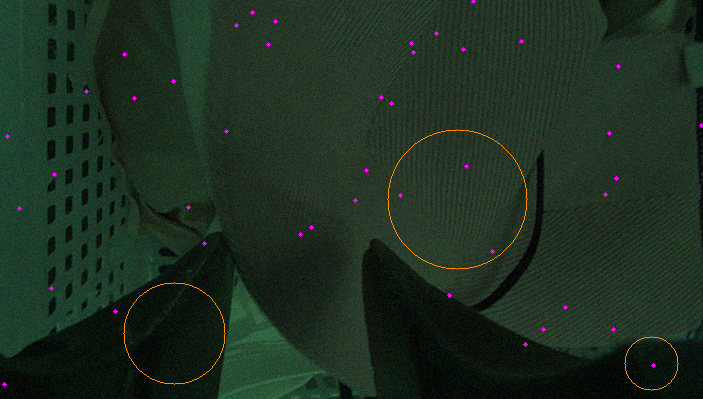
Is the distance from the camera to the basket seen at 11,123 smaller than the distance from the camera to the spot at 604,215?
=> yep
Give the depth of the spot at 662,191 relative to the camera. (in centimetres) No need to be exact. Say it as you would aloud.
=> twenty-three centimetres
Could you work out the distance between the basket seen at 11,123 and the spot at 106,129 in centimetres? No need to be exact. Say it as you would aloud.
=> five centimetres
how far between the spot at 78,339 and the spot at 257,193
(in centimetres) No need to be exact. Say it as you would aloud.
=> seven centimetres
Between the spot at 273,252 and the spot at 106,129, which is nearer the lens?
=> the spot at 273,252
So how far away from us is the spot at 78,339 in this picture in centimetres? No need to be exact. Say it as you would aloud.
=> seven centimetres
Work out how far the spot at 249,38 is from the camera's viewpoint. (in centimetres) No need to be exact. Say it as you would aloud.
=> twelve centimetres
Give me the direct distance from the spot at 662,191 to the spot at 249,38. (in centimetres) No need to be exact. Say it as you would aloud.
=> eighteen centimetres
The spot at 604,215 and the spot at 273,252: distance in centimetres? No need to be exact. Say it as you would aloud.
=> fifteen centimetres
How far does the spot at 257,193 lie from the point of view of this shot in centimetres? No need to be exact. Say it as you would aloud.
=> thirteen centimetres
